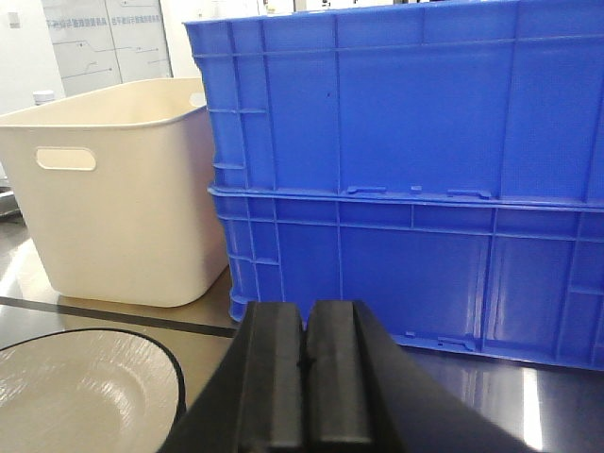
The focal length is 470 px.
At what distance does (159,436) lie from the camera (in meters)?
0.323

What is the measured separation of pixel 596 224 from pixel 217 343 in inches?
14.69

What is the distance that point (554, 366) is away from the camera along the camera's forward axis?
0.430m

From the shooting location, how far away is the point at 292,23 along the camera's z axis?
384 millimetres

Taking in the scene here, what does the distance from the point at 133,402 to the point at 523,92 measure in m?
0.384

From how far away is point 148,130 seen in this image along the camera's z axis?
18.24 inches

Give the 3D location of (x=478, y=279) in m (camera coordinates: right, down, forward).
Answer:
(0.161, 0.063, 0.425)

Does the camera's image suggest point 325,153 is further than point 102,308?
No

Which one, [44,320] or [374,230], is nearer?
[374,230]

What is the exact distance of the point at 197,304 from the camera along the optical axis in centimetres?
58.2

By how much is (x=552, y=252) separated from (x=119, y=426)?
0.373 meters

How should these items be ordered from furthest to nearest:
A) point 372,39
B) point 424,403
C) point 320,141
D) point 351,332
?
point 320,141, point 372,39, point 351,332, point 424,403

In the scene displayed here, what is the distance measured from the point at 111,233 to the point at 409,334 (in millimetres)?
350

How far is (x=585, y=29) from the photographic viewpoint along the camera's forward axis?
1.065 ft

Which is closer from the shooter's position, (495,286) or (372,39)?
(372,39)

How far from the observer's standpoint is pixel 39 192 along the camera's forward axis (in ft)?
1.774

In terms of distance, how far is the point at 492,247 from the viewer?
1.335ft

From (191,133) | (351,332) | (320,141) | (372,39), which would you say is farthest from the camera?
(191,133)

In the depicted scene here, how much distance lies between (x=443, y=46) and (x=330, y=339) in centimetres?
31.8

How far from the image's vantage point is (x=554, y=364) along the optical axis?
42.7cm

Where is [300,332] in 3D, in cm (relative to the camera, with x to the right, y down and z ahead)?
(0.0, 2.6, 10.1)

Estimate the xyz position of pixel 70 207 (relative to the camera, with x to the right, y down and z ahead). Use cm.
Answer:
(-26.5, -0.4, 53.9)

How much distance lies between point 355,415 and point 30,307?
66.2 centimetres
